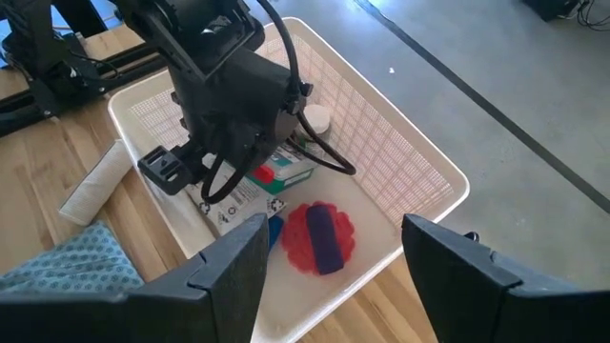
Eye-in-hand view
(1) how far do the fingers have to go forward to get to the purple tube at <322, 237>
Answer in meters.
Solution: 0.326
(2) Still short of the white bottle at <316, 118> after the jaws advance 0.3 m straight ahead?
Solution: yes
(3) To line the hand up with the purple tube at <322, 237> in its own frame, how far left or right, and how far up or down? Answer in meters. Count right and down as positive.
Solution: [0.008, 0.214]
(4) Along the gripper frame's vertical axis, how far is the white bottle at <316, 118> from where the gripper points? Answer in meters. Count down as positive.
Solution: 0.043
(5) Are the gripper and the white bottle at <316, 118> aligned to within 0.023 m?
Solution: no
